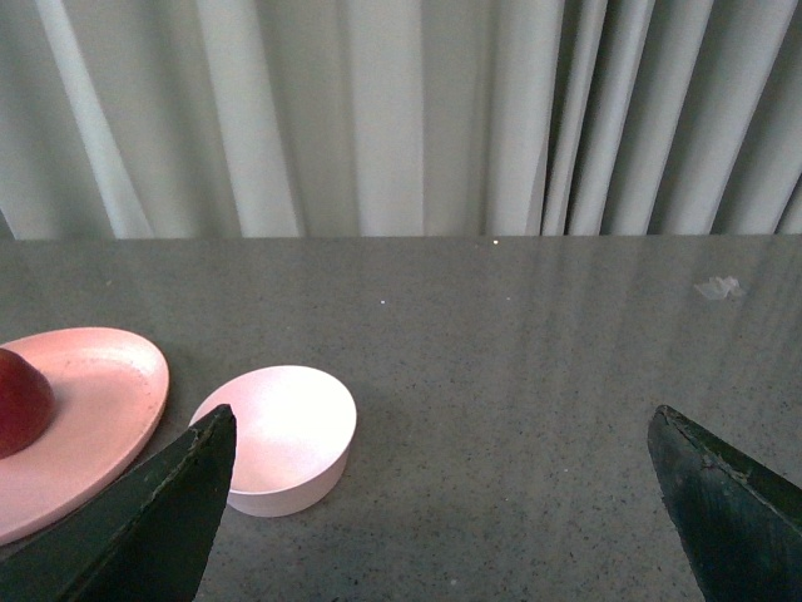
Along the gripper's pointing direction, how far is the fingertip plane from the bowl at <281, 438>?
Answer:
21.8 cm
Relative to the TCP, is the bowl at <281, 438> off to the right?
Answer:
no
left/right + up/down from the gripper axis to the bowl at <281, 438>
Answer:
left by 10.6 cm; down by 22.3 cm
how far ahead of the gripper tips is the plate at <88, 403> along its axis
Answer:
25.7 cm
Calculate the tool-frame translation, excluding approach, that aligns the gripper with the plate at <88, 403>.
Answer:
left by 28.4 cm; down by 22.1 cm
